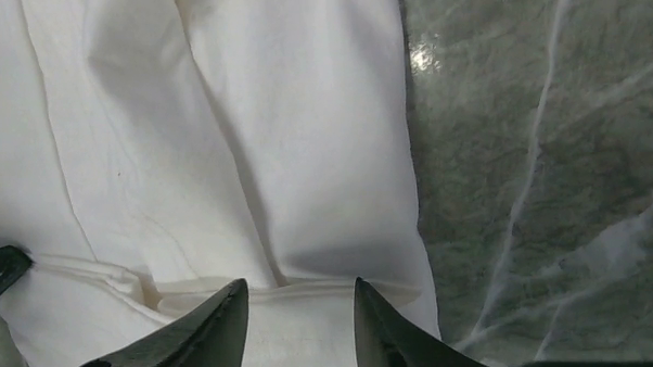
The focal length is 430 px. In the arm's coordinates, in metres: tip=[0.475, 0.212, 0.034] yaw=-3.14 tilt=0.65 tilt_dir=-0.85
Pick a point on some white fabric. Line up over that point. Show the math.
White fabric: pixel (174, 138)
Spot straight below the gripper: (326, 265)
Error right in the image: about -0.056 m
Error up in the image: about 0.047 m
Image right, in the arm's axes = (cos(yaw), sin(yaw)) = (cos(-3.14), sin(-3.14)) = (-1.000, -0.002)
Image up, in the arm's axes = (-sin(yaw), cos(yaw)) = (0.002, -1.000)
Move = error right * image right + error up * image up = -0.056 * (-1.000, -0.002) + 0.047 * (0.002, -1.000) = (0.056, -0.047) m
Target = tip + move = (0.475, 0.212) + (0.056, -0.047) = (0.531, 0.165) m
Length of the move = sqrt(0.056^2 + (-0.047)^2) = 0.073 m
Lined up to begin with (within 0.02 m)? 0.073 >= 0.02, so no
